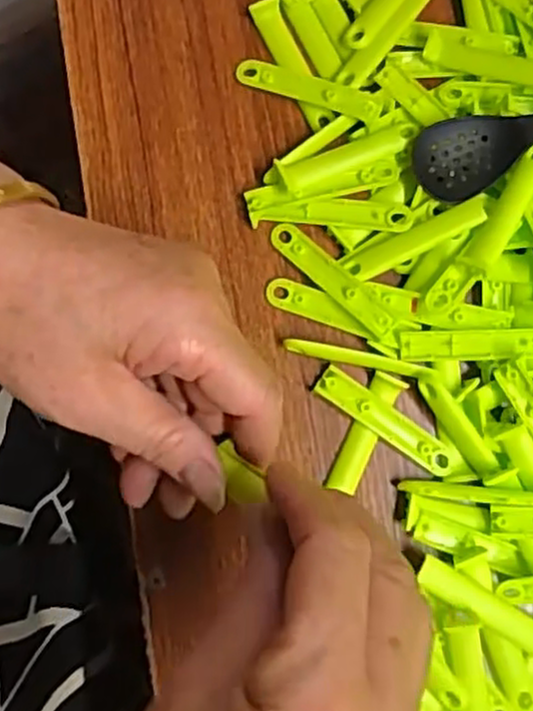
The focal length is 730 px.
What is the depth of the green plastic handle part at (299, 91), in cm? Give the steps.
Edge pixels: (236, 67), (382, 113)
Actual size ≈ 7.7 cm
Size in the image = √((382 − 236)² + (113 − 67)²) = 153 px
Depth = focal length × actual size ÷ size in the image = 730 × 7.7 ÷ 153 = 36.7 cm
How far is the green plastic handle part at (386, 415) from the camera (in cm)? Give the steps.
Edge pixels: (320, 375), (454, 471)
Actual size ≈ 7.8 cm
Size in the image = √((454 − 320)² + (471 − 375)²) = 165 px
Depth = focal length × actual size ÷ size in the image = 730 × 7.8 ÷ 165 = 34.5 cm
